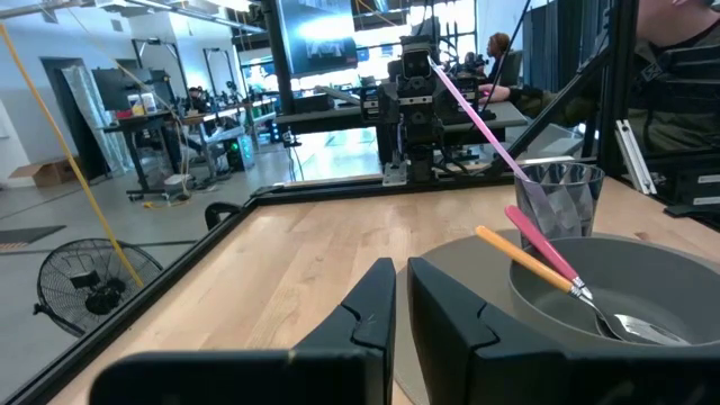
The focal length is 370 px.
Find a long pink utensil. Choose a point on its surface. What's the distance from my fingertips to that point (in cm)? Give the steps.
Where the fingertips would meet: at (397, 270), depth ≈ 11.0 cm
Long pink utensil: at (521, 221), depth ≈ 37.3 cm
Forward = object depth − fingertip depth = 37.3 − 11.0 = 26.3 cm
Right of the fingertips ≈ 15.2 cm
Down from the fingertips ≈ -0.4 cm
Straight-line distance = √(forward² + right² + down²) = √(26.3² + 15.2² + (-0.4)²) = 30.4 cm
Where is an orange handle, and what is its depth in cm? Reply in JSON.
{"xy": [503, 245], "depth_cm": 34.5}
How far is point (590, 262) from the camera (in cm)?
35.8
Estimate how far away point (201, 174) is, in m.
4.723
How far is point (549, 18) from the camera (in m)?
3.907
